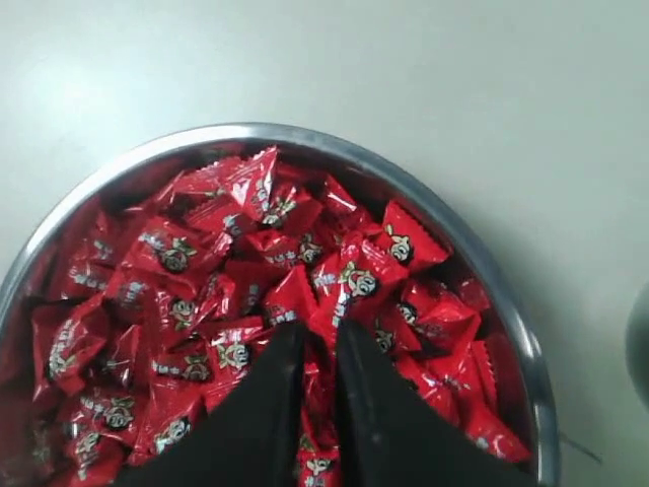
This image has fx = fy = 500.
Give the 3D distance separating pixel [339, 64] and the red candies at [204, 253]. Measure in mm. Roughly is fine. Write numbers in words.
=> one hundred seven millimetres
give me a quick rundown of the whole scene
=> A round metal bowl full of shiny red wrapped candies sits on a plain pale grey surface. The dark gripper fingers reach in over the candies from the bottom of the view. Part of a dark rounded object shows at the right edge.
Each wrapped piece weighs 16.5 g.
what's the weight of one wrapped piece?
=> 16.5 g
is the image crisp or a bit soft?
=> It's a bit soft, with fine detail on the wrappers blurred.
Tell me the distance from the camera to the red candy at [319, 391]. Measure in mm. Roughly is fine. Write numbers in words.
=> two hundred five millimetres
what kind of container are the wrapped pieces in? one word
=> Bowl
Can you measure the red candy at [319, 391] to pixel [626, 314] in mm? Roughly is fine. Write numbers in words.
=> one hundred twenty-four millimetres
